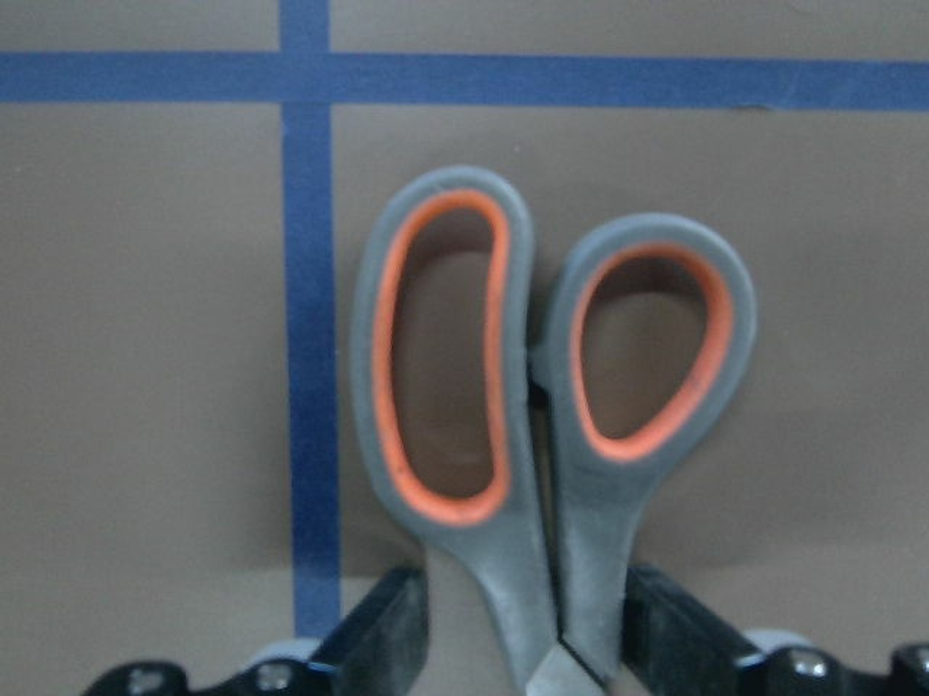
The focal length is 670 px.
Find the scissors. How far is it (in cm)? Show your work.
Pixel: (559, 634)
Opposite edges: (350, 348), (661, 479)
Apparent size = sqrt((661 - 350)**2 + (479 - 348)**2) = 337 px
Actual size ~ 6.9 cm
Distance = focal length * actual size / apparent size = 670 * 6.9 / 337 = 13.7 cm
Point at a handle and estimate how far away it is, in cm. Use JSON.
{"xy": [607, 477], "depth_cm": 13.4}
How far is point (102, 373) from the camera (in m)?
0.14
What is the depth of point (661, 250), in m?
0.14
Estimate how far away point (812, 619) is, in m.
0.15
